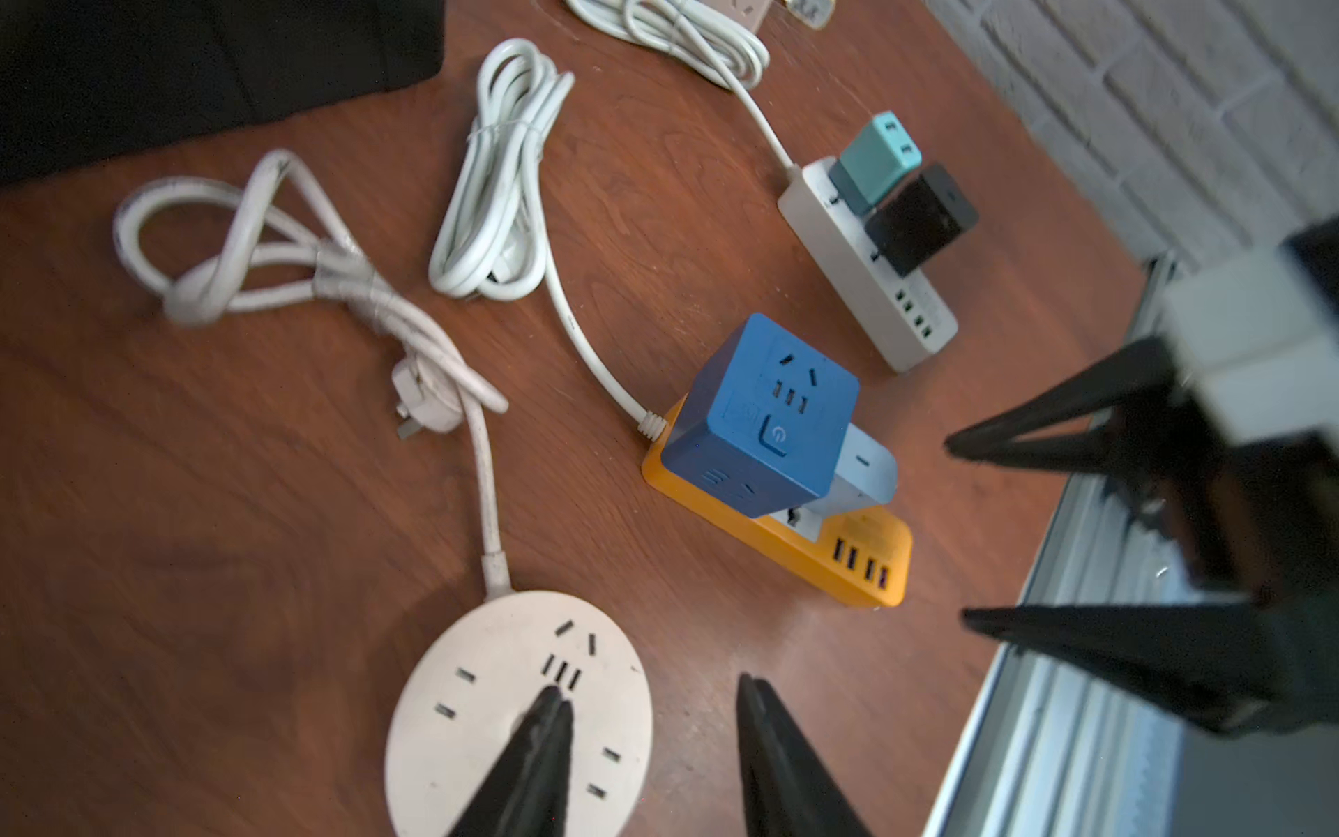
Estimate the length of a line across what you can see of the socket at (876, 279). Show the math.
True size ≈ 15.3 cm
Opposite edges: (801, 173), (931, 355)
Apparent size = sqrt((931 - 801)^2 + (355 - 173)^2) = 224 px
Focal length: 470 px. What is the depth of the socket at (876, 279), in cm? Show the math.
Depth = focal length * true size / apparent size = 470 * 15.3 / 224 = 32.1 cm
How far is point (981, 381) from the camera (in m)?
0.386
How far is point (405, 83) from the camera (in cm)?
26.5
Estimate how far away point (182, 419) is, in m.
0.195
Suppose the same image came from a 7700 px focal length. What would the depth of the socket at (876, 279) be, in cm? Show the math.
Depth = focal length * true size / apparent size = 7700 * 15.3 / 224 = 525.9 cm
